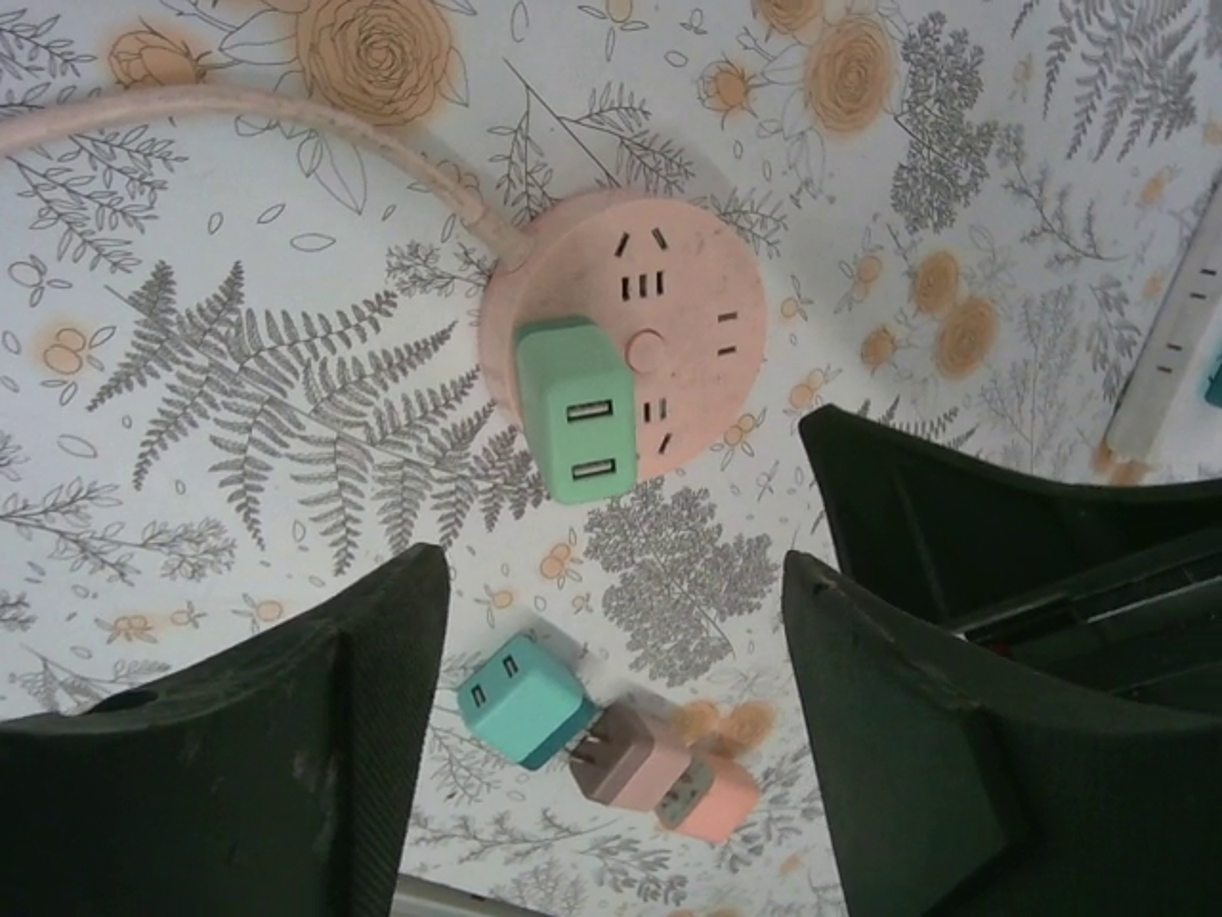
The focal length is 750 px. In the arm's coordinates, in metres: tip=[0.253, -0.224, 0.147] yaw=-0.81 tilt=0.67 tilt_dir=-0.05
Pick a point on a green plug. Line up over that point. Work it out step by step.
Green plug: at (575, 381)
Where the gripper would land: (417, 374)
Offset right in the picture ≈ 0.019 m
Offset up in the picture ≈ 0.017 m
Picture right, in the arm's axes = (cos(yaw), sin(yaw)) = (cos(-0.81), sin(-0.81)) = (0.689, -0.724)
Picture up, in the arm's axes = (-sin(yaw), cos(yaw)) = (0.724, 0.689)
Move = offset right × picture right + offset up × picture up = 0.019 × (0.689, -0.724) + 0.017 × (0.724, 0.689) = (0.025, -0.002) m
Goal = tip + move = (0.253, -0.224) + (0.025, -0.002) = (0.278, -0.226) m
Length of the move = √(0.025² + (-0.002)²) = 0.025 m
Lined up before the move (within 0.02 m)? 0.025 ≥ 0.02, so no
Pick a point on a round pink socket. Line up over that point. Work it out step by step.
Round pink socket: at (652, 268)
Where the gripper would land: (417, 374)
Offset right in the picture ≈ 0.071 m
Offset up in the picture ≈ 0.034 m
Picture right, in the arm's axes = (cos(yaw), sin(yaw)) = (cos(-0.81), sin(-0.81)) = (0.689, -0.724)
Picture up, in the arm's axes = (-sin(yaw), cos(yaw)) = (0.724, 0.689)
Move = offset right × picture right + offset up × picture up = 0.071 × (0.689, -0.724) + 0.034 × (0.724, 0.689) = (0.074, -0.028) m
Goal = tip + move = (0.253, -0.224) + (0.074, -0.028) = (0.327, -0.252) m
Length of the move = √(0.074² + (-0.028)²) = 0.079 m
Lined up before the move (within 0.02 m)? 0.079 ≥ 0.02, so no
